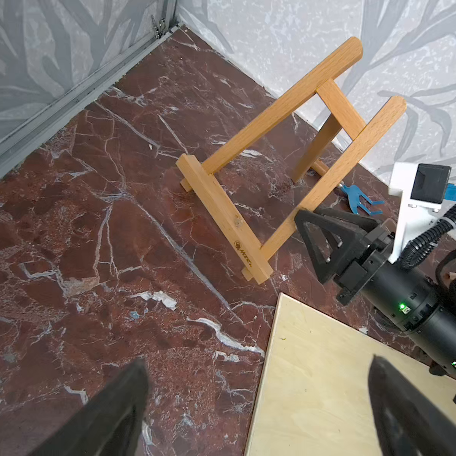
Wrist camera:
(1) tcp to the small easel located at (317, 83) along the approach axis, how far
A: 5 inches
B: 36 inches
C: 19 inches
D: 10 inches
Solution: D
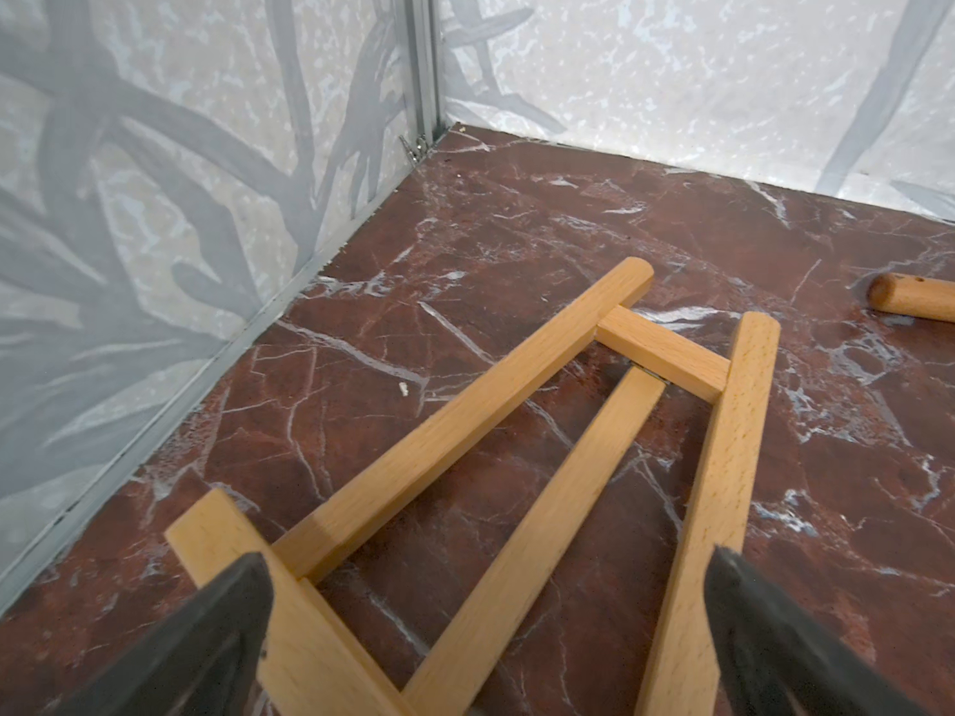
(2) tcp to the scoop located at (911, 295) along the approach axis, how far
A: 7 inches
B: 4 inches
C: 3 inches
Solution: A
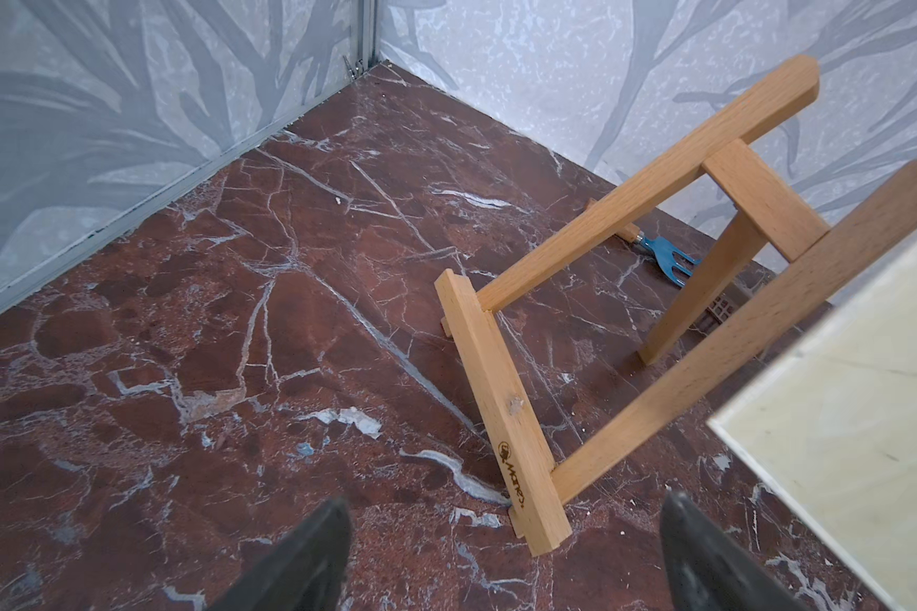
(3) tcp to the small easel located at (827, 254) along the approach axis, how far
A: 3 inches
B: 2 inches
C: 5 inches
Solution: A
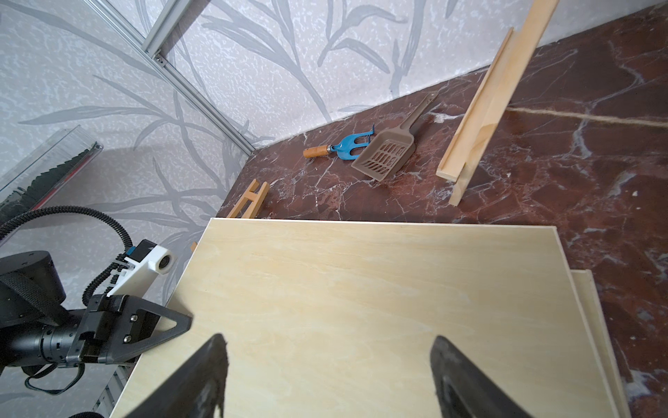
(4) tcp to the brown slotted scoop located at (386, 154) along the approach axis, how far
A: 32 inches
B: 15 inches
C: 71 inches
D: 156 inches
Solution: B
